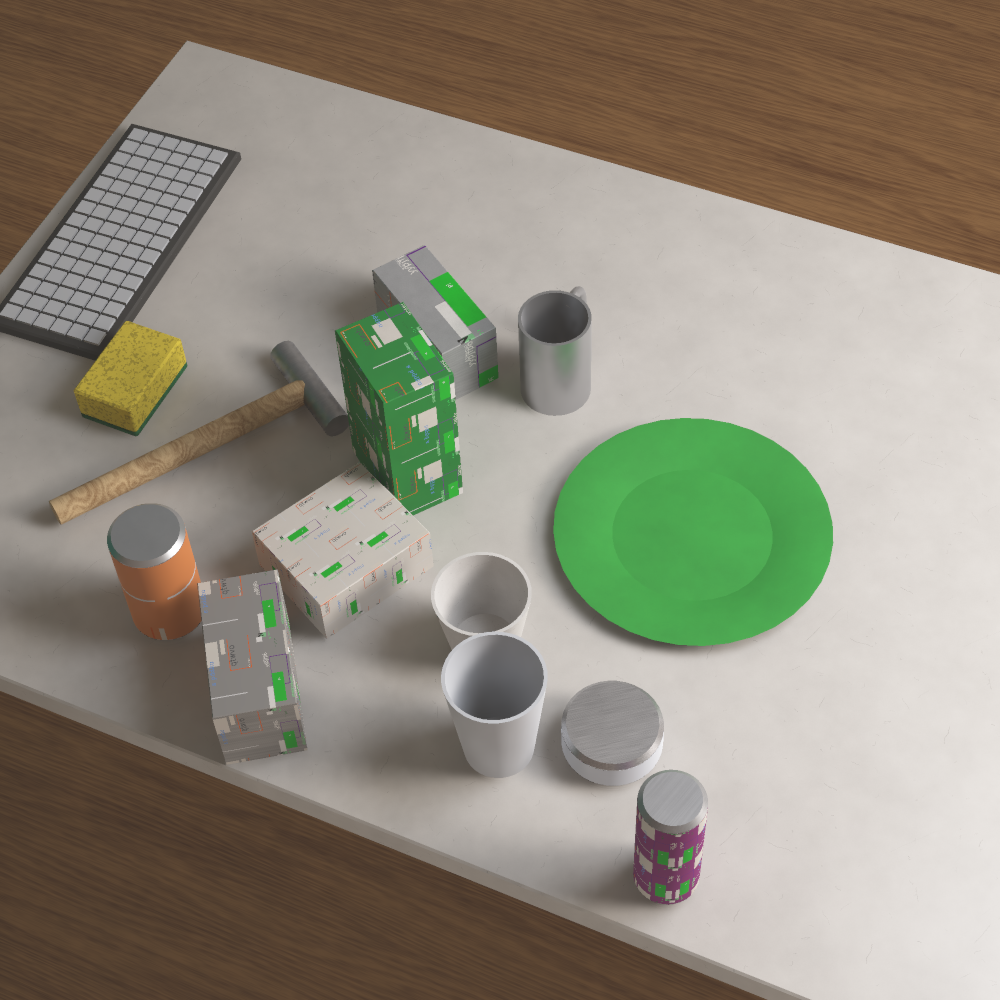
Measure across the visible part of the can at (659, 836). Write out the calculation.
Physical size ≈ 5.1 cm
Endpoints: (635, 835), (703, 839)
Size in pixels = √((703 − 635)² + (839 − 835)²) = 68 px
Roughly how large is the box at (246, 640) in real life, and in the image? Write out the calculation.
Physical size ≈ 15.4 cm
Endpoints: (237, 576), (263, 757)
Size in pixels = √((263 − 237)² + (757 − 576)²) = 183 px
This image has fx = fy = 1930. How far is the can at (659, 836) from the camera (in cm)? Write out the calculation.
Depth = focal length × physical size ÷ size in pixels = 1930 × 5.1 ÷ 68 = 144.8 cm
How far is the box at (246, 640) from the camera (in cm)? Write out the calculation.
Depth = focal length × physical size ÷ size in pixels = 1930 × 15.4 ÷ 183 = 162.4 cm
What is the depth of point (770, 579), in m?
1.70
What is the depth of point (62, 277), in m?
1.93
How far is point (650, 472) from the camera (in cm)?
178.0
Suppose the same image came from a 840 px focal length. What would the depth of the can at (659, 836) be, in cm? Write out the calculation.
Depth = focal length × physical size ÷ size in pixels = 840 × 5.1 ÷ 68 = 63.0 cm
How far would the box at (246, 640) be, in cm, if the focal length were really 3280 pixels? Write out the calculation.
Depth = focal length × physical size ÷ size in pixels = 3280 × 15.4 ÷ 183 = 276.0 cm
